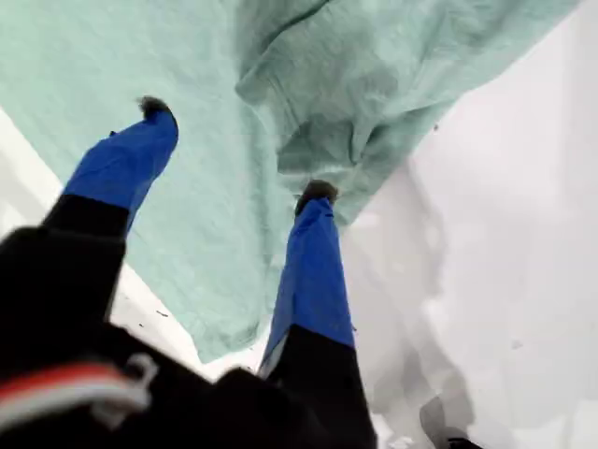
**So how far away from us is the point at x=447, y=149 in this picture?**
Looking through the camera, the point at x=447, y=149 is about 232 millimetres away.

**So how far away from us is the point at x=416, y=321 in this picture?**
Looking through the camera, the point at x=416, y=321 is about 297 millimetres away.

**So how far away from us is the point at x=48, y=169 in this picture?**
Looking through the camera, the point at x=48, y=169 is about 320 millimetres away.

**So how far away from us is the point at x=581, y=203 in this picture?**
Looking through the camera, the point at x=581, y=203 is about 224 millimetres away.

**So how far away from us is the point at x=431, y=364 in this picture?**
Looking through the camera, the point at x=431, y=364 is about 312 millimetres away.

